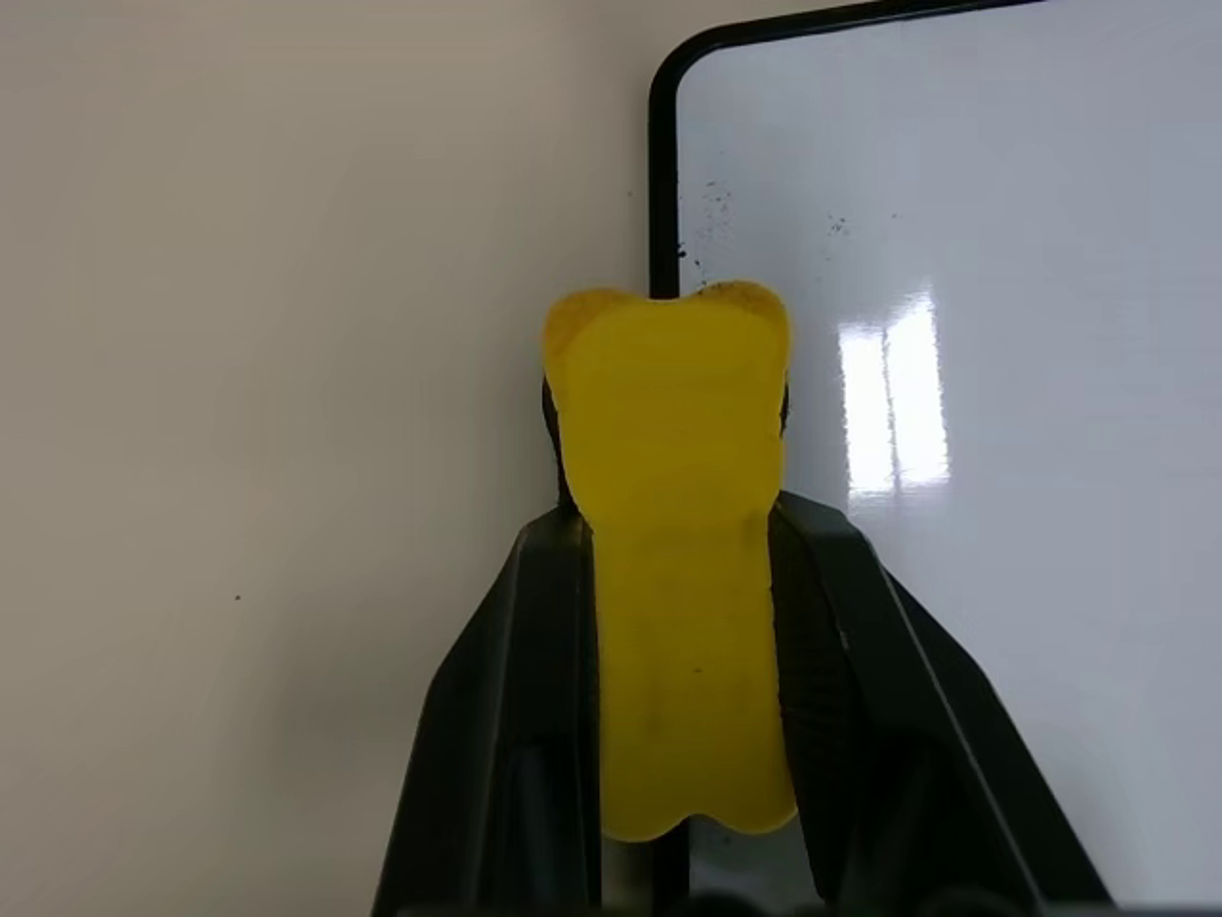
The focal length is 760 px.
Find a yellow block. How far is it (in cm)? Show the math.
Pixel: (669, 390)
Edge pixels: (664, 302), (693, 815)
Apparent size = √((693 − 664)² + (815 − 302)²) = 514 px
Real size ≈ 5.9 cm
Depth = focal length × real size ÷ apparent size = 760 × 5.9 ÷ 514 = 8.7 cm
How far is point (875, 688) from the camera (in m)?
0.06
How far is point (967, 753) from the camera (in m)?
0.06
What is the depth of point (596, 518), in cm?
8.6
